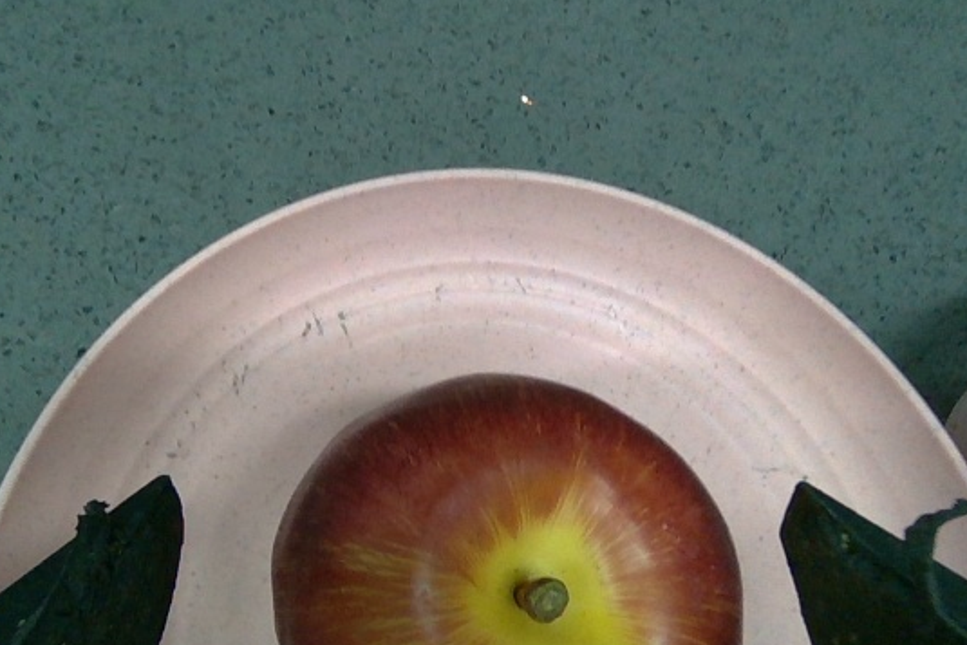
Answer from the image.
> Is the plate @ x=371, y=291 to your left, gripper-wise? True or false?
true
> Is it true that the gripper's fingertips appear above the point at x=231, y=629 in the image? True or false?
true
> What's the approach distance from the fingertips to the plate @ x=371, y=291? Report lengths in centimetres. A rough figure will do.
9
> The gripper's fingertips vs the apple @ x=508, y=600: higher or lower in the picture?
higher
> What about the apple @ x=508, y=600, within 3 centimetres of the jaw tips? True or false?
true
